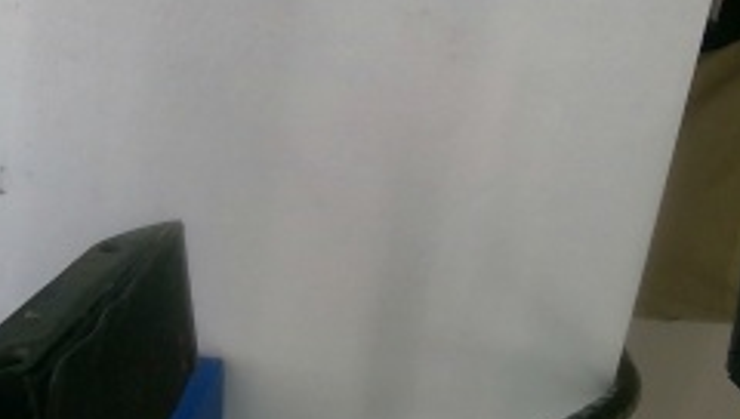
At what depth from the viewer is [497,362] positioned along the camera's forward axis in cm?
23.8

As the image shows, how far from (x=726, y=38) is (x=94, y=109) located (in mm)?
360

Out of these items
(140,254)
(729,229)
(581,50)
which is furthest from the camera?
(729,229)

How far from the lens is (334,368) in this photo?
0.792ft

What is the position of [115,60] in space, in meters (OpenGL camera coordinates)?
(-0.082, 0.048, -0.220)

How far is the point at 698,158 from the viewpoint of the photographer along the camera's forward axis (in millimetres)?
331

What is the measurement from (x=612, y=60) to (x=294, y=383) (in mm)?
156

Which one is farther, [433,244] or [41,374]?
[433,244]

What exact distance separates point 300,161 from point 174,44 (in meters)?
0.06

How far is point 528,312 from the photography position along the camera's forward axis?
233 mm

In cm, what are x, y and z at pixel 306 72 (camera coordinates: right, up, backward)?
(-2.0, 4.4, -21.8)

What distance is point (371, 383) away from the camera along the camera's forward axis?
0.795ft

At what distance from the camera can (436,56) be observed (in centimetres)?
21.5

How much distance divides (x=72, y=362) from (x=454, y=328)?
180mm

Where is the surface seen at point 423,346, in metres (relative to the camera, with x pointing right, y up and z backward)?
(0.019, -0.049, -0.238)

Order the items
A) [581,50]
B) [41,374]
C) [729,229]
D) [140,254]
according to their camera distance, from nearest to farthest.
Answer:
[41,374] → [140,254] → [581,50] → [729,229]

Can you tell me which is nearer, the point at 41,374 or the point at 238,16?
the point at 41,374

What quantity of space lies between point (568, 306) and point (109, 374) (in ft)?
0.61

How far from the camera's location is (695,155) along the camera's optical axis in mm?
333

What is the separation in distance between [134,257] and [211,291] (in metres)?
0.15

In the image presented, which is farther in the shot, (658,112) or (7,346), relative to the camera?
(658,112)

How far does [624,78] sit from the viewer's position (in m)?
0.21

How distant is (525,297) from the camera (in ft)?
0.76
